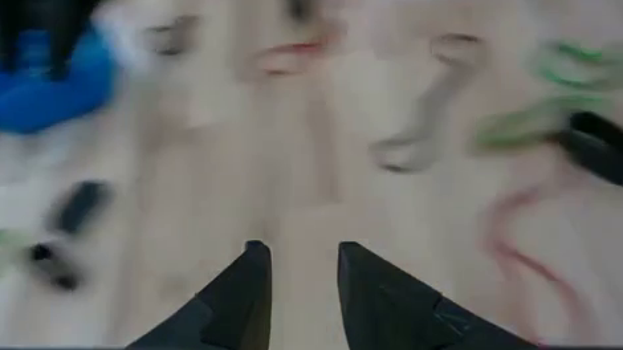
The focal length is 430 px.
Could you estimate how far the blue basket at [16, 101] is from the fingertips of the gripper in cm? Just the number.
43.3
